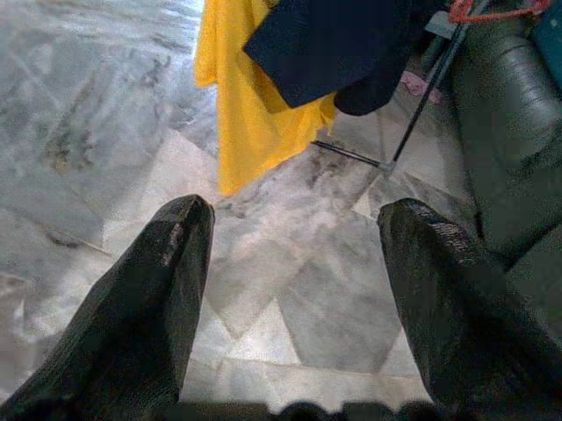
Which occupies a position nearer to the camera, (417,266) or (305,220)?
(417,266)

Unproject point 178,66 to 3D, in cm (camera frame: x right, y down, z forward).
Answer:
(-41.1, -55.7, 138.9)

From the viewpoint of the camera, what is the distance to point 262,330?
32.65 inches

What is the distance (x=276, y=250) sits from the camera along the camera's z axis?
0.972 metres

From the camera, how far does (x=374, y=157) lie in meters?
1.331

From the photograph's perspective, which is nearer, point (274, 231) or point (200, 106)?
point (274, 231)

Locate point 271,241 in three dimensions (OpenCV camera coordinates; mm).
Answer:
(-31, 95, 984)

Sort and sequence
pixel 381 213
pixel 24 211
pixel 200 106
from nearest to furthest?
pixel 381 213
pixel 24 211
pixel 200 106

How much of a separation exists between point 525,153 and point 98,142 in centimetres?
123.9

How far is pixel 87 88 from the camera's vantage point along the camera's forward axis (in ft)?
3.874

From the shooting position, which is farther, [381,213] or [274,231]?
[274,231]

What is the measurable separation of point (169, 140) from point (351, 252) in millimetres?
664

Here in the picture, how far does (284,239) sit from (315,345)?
0.293m

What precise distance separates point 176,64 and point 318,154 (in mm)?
676

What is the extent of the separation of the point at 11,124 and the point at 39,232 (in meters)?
0.390

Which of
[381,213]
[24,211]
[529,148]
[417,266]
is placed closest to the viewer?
[417,266]

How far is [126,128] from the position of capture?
1.110m

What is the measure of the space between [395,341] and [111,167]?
89.9 centimetres

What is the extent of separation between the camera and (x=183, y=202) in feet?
0.301

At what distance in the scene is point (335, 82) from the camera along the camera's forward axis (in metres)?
0.626

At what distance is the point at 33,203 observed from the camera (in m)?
0.880

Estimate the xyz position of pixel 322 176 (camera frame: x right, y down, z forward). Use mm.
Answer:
(134, -104, 1201)

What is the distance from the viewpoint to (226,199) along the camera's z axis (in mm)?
1035
